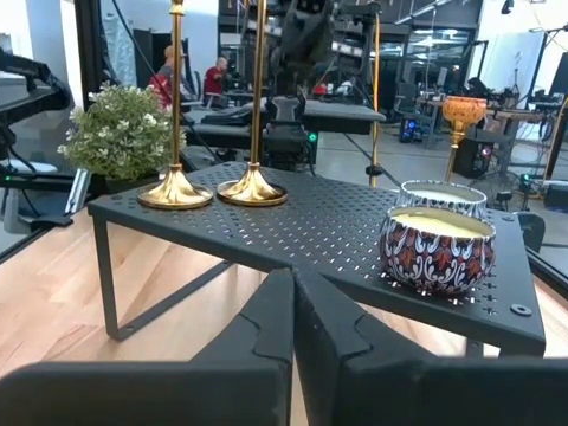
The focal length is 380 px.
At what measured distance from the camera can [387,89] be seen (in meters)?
5.000

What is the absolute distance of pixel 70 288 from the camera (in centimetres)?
43.0

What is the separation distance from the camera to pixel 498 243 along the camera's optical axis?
301 millimetres

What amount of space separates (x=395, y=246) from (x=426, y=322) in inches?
1.69

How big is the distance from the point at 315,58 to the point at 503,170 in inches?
155.30

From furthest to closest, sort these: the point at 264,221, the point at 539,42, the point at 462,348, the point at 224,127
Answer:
the point at 539,42
the point at 224,127
the point at 462,348
the point at 264,221

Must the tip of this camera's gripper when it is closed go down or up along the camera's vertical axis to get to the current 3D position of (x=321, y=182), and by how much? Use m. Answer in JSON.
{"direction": "up", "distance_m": 0.053}

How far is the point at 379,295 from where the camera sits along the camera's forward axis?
216 mm

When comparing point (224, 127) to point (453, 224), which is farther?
point (224, 127)

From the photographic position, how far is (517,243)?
306 mm

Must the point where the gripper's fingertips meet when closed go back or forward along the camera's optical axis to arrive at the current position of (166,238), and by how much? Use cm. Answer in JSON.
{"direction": "forward", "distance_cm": 17.0}

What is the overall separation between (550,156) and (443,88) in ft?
4.945

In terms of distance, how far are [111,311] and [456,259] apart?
295 mm

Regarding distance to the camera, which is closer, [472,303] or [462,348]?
[472,303]

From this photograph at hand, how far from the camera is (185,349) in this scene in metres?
0.354

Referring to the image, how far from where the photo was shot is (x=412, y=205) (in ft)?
0.905

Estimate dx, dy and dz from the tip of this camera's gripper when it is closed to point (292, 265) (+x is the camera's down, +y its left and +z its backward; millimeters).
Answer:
(13, -3, -126)

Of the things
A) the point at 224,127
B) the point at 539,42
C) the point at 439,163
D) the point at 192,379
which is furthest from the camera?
the point at 439,163

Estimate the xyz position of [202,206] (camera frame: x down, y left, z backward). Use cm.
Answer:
(-0.6, 7.0, -32.3)

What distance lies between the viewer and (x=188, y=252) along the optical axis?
54.4 cm

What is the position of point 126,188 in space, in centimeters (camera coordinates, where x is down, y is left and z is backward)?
(-3.8, 24.7, -58.2)

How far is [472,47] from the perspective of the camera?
4.567m

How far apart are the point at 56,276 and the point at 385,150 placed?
561.7 centimetres

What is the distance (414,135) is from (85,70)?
5.358 m

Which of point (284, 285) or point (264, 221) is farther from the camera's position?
point (264, 221)

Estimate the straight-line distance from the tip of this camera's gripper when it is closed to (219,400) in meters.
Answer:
0.076

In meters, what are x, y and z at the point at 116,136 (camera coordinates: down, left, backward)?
(-0.109, 0.240, -0.532)
